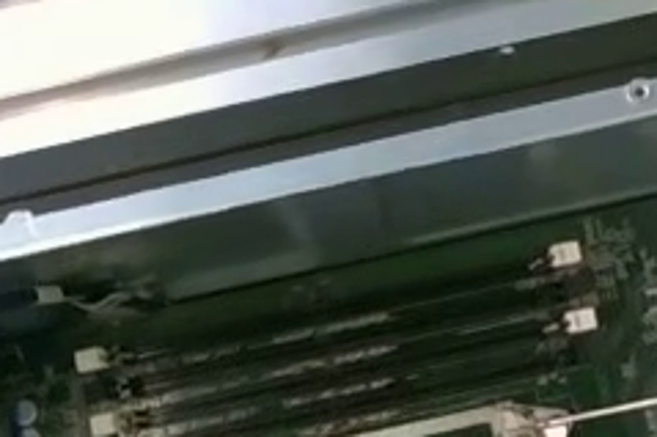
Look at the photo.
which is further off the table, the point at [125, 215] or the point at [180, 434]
It's the point at [125, 215].
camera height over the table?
The camera is at 0.360 m.
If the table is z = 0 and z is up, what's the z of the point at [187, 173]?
It's 0.166 m up.
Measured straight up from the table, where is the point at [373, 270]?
Its height is 0.018 m.
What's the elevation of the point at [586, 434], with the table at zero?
It's 0.016 m up.
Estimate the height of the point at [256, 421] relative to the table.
It's 0.017 m up.
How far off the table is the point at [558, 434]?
It's 0.024 m up.
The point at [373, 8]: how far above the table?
Its height is 0.000 m.
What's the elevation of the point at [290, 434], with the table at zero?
It's 0.017 m up.
